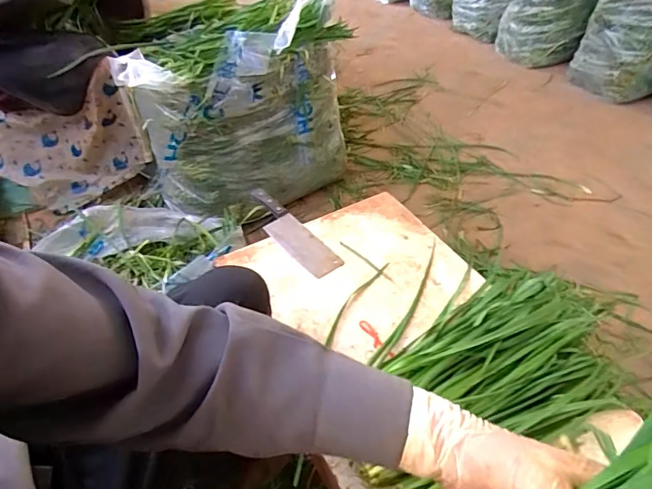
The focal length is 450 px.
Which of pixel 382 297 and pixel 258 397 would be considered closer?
pixel 258 397

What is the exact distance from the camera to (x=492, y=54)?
2186mm

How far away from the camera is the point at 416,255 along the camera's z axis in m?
0.843

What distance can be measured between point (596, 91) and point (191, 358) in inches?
78.94

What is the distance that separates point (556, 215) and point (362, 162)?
2.015 feet

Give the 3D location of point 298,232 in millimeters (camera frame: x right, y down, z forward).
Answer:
(-56, -24, 867)

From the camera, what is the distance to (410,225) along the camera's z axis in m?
0.908

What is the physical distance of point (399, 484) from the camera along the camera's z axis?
552 millimetres

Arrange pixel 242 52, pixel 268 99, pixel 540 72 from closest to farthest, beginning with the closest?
pixel 242 52 < pixel 268 99 < pixel 540 72

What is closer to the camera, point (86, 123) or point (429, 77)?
point (86, 123)

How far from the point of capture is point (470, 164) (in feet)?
5.127

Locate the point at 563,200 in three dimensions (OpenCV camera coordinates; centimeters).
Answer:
(72.1, -13.9, 143.5)

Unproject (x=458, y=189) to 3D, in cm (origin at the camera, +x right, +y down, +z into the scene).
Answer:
(41.8, -17.8, 147.0)

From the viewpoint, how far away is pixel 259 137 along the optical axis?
113.9cm

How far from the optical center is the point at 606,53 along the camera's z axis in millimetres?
1767

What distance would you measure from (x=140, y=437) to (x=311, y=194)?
1111 millimetres

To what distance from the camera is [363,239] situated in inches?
34.41

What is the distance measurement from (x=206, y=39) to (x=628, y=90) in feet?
5.226

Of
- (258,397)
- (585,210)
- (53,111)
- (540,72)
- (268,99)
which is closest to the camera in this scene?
(258,397)

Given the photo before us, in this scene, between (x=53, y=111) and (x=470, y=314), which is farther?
(x=53, y=111)

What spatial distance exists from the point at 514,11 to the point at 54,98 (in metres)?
1.929

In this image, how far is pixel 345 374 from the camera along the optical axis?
0.357 metres

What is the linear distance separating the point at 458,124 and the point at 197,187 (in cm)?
105.2
